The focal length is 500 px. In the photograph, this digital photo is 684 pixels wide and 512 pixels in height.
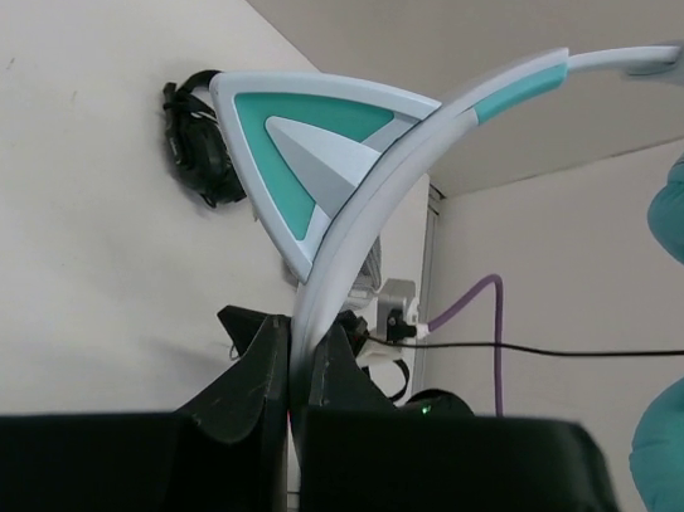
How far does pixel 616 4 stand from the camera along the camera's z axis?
70.1 centimetres

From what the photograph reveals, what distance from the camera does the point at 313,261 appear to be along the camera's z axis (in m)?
0.122

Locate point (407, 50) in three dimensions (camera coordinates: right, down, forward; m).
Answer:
(0.107, -0.337, 0.828)

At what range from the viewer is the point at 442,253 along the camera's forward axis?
1.168 m

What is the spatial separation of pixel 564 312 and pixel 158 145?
0.761 meters

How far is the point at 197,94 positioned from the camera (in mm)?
669

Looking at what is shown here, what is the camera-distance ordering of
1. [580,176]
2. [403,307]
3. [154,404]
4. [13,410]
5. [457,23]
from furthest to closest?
[580,176], [457,23], [154,404], [13,410], [403,307]

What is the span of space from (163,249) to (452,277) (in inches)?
27.74

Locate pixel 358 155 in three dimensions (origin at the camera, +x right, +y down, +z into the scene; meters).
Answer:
(0.004, -0.024, 0.119)

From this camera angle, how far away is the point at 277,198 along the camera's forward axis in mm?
120

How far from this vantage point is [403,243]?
1023 millimetres

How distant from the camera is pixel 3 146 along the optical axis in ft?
1.581

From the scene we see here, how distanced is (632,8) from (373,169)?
772 millimetres

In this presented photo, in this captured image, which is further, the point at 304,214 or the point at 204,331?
the point at 204,331

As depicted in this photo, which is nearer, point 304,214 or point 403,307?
point 304,214

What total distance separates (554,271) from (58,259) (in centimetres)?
85.5

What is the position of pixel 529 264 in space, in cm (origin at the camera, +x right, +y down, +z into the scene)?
(38.2, 1.8, 101.8)

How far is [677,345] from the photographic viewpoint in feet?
2.615

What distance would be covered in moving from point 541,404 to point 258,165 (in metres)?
0.907

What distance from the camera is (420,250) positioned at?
1.068 metres

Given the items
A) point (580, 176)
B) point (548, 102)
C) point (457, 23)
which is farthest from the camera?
point (580, 176)

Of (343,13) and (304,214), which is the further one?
(343,13)
